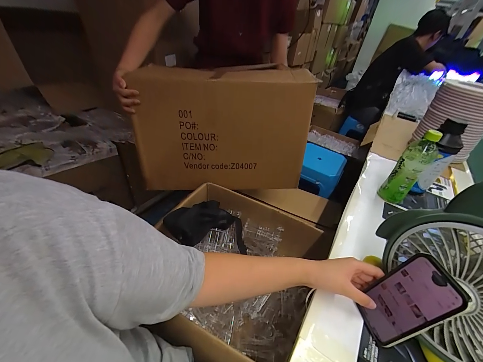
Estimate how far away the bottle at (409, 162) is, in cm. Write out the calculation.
Opposite edges: (438, 131), (383, 200)
True size across the view ≈ 23.3 cm
Apparent size = √((438 - 383)² + (200 - 131)²) = 88 px
Focal length ≈ 220 px
Distance from the camera = focal length × true size / apparent size = 220 × 23.3 / 88 = 58.2 cm
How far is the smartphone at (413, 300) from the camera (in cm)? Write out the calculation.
Opposite edges: (369, 332), (453, 277)
True size across the view ≈ 14.6 cm
Apparent size = √((453 - 369)² + (332 - 277)²) = 100 px
Distance from the camera = focal length × true size / apparent size = 220 × 14.6 / 100 = 32.1 cm
